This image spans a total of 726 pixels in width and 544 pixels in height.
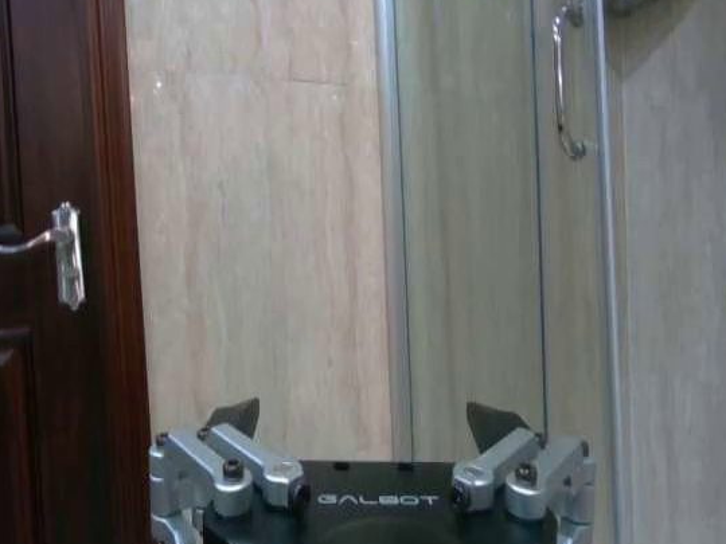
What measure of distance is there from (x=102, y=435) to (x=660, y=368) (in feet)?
4.436

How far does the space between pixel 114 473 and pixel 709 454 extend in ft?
4.420

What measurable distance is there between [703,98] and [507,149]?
788mm

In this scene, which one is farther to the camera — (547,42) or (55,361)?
(55,361)

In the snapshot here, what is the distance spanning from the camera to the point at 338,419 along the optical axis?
2.863 feet

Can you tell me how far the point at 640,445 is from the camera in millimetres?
1260

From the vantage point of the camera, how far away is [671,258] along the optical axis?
1179 millimetres

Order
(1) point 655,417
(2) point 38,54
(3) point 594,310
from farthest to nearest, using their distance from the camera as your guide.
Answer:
1. (1) point 655,417
2. (2) point 38,54
3. (3) point 594,310

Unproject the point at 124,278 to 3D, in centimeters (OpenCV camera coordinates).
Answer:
(-38.8, 0.8, 68.8)

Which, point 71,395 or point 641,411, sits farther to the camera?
point 641,411

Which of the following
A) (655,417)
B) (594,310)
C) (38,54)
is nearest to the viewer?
(594,310)

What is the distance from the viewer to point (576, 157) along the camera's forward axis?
57.6cm

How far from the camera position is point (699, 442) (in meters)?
1.141

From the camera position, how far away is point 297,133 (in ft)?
2.726

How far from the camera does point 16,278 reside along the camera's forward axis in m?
0.714

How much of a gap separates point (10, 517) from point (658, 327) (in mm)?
1505

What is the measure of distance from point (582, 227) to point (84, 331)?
0.814 m

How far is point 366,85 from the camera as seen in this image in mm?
896

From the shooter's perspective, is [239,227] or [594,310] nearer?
[594,310]

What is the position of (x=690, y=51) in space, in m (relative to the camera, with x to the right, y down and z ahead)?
(0.825, -0.418, 1.128)

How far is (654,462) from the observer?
48.47 inches

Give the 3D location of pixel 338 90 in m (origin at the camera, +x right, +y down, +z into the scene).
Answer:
(-0.050, -0.273, 0.867)

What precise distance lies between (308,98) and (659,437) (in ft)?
3.777
